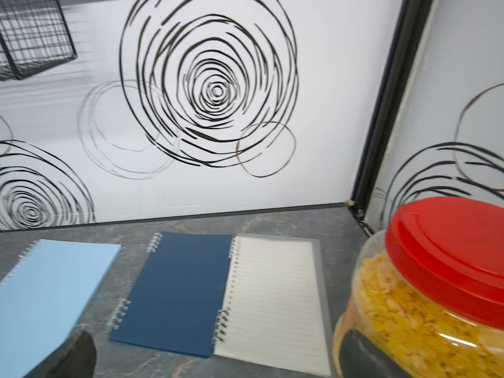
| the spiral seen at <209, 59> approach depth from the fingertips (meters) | 0.432 |
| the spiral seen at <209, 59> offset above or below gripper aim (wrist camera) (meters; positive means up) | +0.097 |
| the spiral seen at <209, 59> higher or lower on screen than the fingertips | higher |
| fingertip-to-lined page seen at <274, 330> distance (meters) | 0.285 |
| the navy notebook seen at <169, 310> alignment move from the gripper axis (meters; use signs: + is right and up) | [-0.076, -0.224] |
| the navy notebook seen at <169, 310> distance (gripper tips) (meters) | 0.315 |
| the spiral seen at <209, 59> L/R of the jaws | left |
